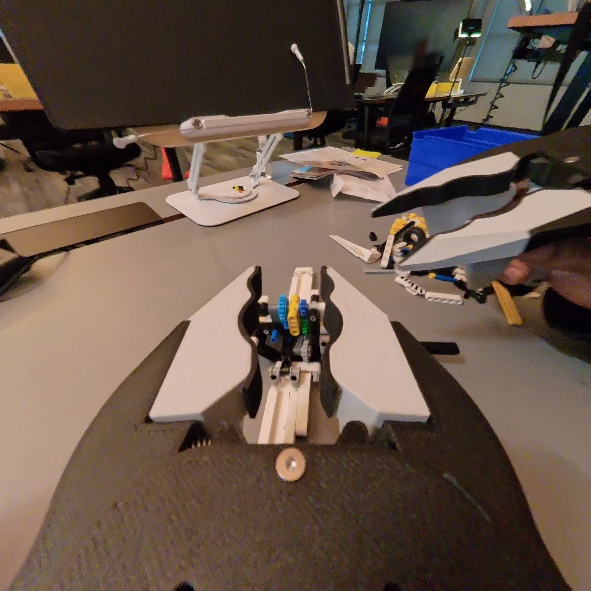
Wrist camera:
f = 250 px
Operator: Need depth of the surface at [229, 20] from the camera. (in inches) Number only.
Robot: 12
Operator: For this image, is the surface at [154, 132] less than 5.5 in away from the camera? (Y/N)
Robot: N
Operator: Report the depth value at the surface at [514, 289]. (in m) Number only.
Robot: 0.29
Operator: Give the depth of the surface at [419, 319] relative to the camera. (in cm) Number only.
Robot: 27
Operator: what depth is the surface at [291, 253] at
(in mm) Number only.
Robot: 352
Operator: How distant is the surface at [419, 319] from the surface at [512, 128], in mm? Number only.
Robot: 6773
